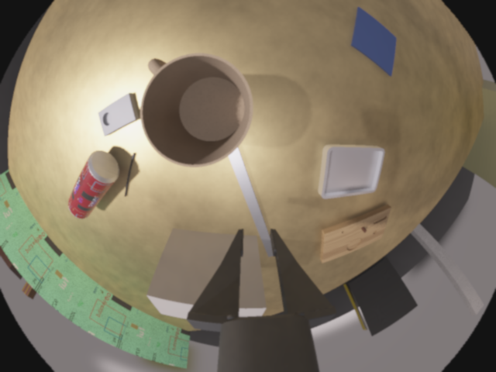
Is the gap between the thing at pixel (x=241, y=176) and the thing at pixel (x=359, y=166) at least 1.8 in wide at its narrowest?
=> yep
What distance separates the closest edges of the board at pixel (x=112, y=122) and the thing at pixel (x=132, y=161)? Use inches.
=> 1.5
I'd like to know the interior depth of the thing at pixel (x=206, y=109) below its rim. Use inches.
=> 3.2
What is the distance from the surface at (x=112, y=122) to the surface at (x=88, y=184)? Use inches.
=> 3.5
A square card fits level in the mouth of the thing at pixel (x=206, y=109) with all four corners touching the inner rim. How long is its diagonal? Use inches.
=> 3.0
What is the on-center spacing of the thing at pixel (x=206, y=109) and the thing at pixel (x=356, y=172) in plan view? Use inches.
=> 8.3
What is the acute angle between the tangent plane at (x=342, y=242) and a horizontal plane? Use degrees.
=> 1
